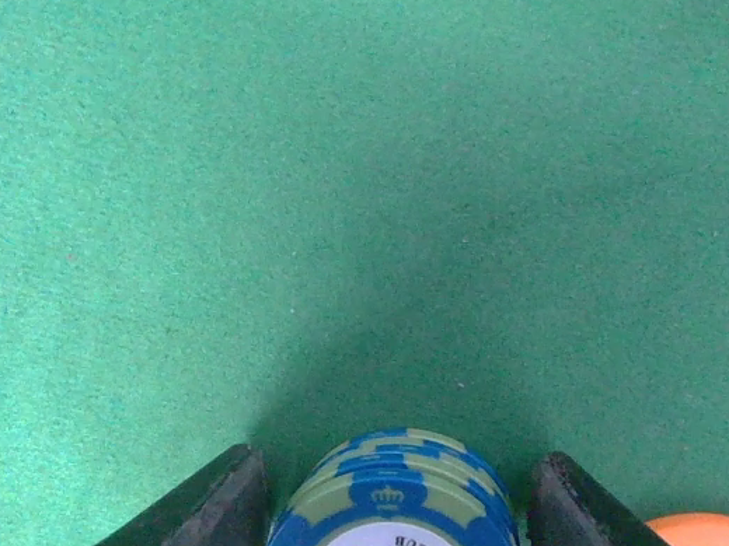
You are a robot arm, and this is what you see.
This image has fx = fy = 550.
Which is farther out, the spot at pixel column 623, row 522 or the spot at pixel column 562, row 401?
spot at pixel column 562, row 401
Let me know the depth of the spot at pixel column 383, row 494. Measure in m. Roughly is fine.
0.08
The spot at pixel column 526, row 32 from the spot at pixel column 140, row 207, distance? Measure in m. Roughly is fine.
0.07
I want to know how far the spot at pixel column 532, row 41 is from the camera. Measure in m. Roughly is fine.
0.08
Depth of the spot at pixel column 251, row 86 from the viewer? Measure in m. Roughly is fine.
0.09
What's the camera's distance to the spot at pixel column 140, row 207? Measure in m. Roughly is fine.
0.09
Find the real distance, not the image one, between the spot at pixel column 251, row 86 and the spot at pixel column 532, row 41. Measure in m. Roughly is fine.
0.04
